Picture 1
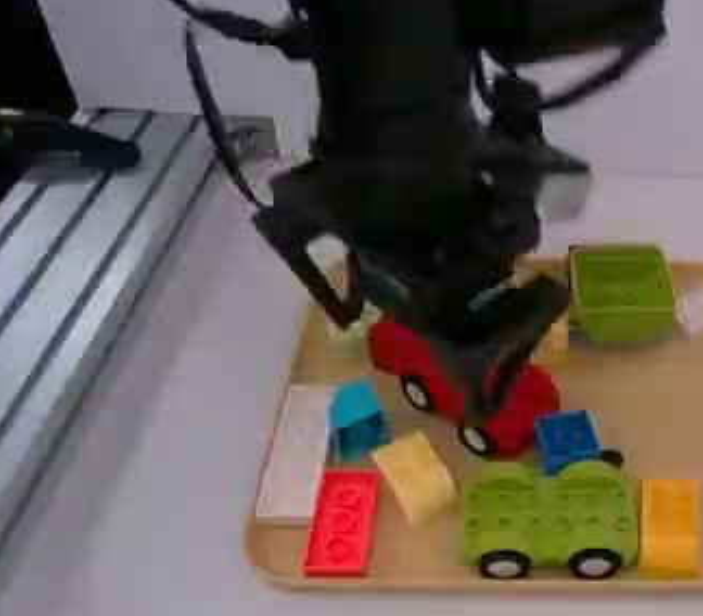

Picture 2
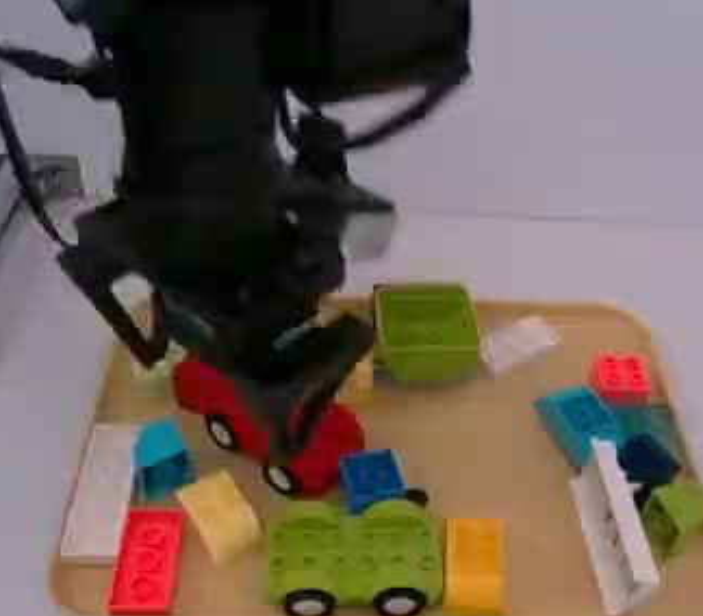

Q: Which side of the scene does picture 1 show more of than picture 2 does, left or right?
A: left
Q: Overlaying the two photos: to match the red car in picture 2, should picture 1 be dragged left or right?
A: left
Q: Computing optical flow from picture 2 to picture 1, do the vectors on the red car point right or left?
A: right
